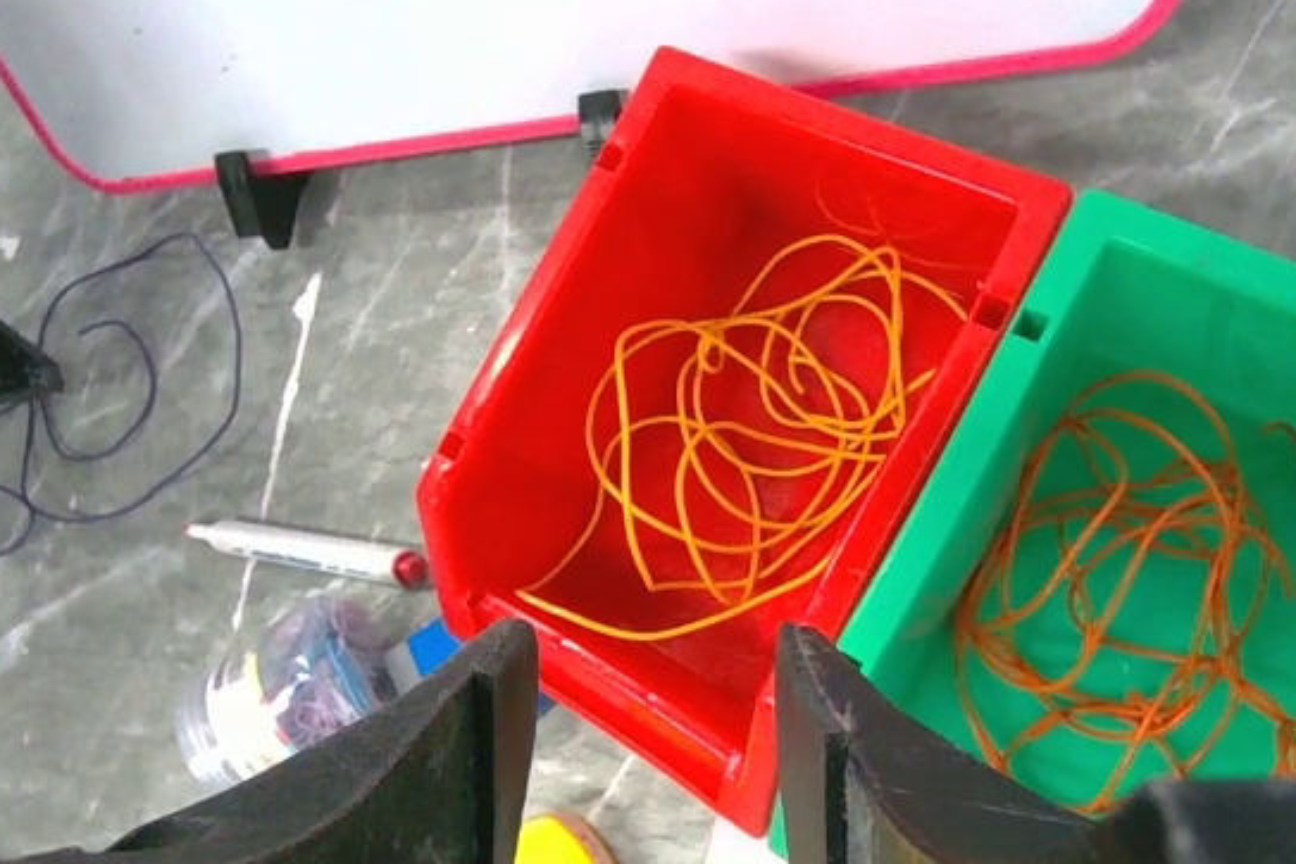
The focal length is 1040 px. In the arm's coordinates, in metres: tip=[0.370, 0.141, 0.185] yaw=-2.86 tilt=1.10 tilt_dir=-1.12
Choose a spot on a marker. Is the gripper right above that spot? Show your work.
Marker: at (358, 558)
Where the gripper would land: (864, 691)
Offset right in the picture: about -0.177 m
Offset up in the picture: about 0.048 m
Picture right, in the arm's axes = (cos(yaw), sin(yaw)) = (cos(-2.86), sin(-2.86)) = (-0.961, -0.278)
Picture up, in the arm's axes = (-sin(yaw), cos(yaw)) = (0.278, -0.961)
Move = offset right * picture right + offset up * picture up = -0.177 * (-0.961, -0.278) + 0.048 * (0.278, -0.961) = (0.183, 0.003) m
New position = tip + move = (0.370, 0.141) + (0.183, 0.003) = (0.553, 0.144) m
Distance to move = sqrt(0.183^2 + 0.003^2) = 0.183 m
Lined up (within 0.02 m)? 0.183 >= 0.02, so no
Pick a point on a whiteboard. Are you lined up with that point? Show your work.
Whiteboard: at (322, 58)
Where the gripper would land: (864, 691)
Offset right in the picture: about -0.167 m
Offset up in the picture: about 0.212 m
Picture right, in the arm's axes = (cos(yaw), sin(yaw)) = (cos(-2.86), sin(-2.86)) = (-0.961, -0.278)
Picture up, in the arm's axes = (-sin(yaw), cos(yaw)) = (0.278, -0.961)
Move = offset right * picture right + offset up * picture up = -0.167 * (-0.961, -0.278) + 0.212 * (0.278, -0.961) = (0.219, -0.157) m
New position = tip + move = (0.370, 0.141) + (0.219, -0.157) = (0.589, -0.016) m
Distance to move = sqrt(0.219^2 + (-0.157)^2) = 0.269 m
Lined up (within 0.02 m)? 0.269 >= 0.02, so no
